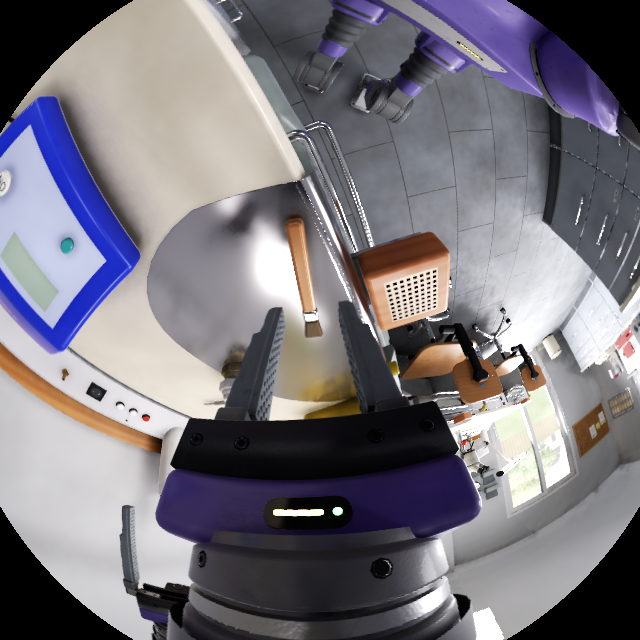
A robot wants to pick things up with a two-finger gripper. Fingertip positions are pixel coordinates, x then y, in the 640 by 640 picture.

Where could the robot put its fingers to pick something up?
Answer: [[287, 289], [324, 284]]

